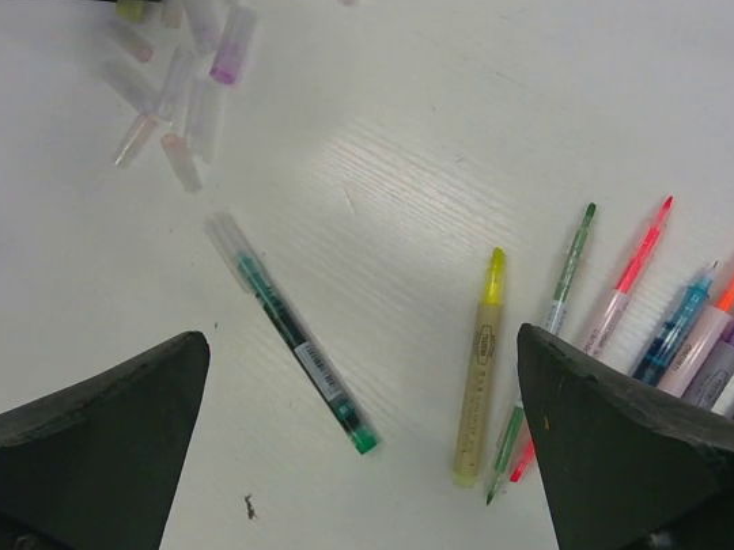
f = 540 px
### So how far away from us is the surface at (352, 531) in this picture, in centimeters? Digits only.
25.0

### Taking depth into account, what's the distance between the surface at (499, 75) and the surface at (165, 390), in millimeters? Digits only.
203

